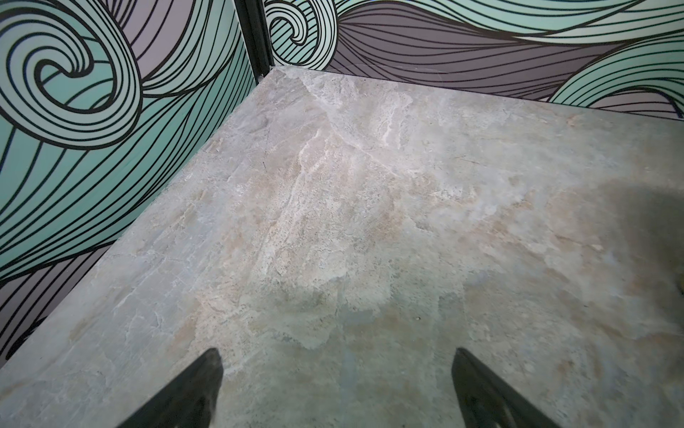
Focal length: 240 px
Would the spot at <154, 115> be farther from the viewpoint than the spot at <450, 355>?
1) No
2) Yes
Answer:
2
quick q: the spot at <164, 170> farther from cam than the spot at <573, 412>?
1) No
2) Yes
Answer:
2
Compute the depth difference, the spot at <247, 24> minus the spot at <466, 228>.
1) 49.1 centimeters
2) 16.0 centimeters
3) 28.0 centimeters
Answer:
2
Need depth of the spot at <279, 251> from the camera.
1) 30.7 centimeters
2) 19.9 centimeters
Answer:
2
